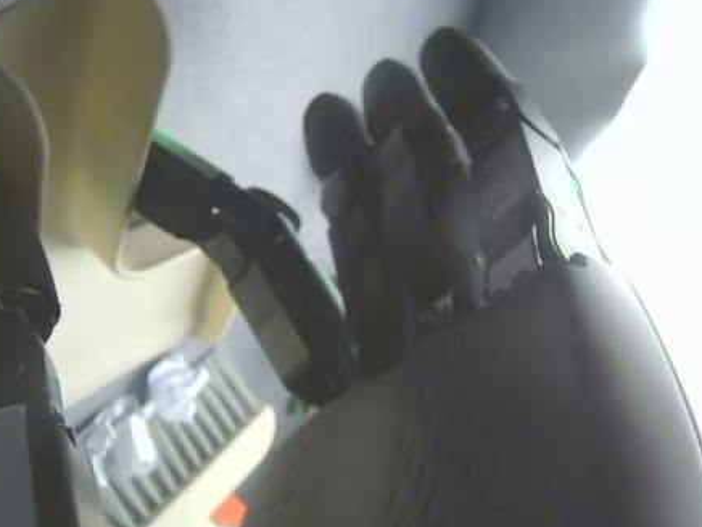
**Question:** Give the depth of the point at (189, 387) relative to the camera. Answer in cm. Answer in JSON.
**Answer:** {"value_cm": 28.3}

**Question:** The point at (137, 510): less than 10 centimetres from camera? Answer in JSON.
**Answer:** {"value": false}

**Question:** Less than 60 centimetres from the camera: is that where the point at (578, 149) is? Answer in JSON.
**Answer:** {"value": true}

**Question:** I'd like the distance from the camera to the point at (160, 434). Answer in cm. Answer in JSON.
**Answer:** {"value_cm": 28.5}

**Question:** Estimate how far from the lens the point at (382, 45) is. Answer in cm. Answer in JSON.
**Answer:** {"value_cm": 25.7}

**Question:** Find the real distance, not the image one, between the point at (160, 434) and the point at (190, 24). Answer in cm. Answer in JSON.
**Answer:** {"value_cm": 21.1}

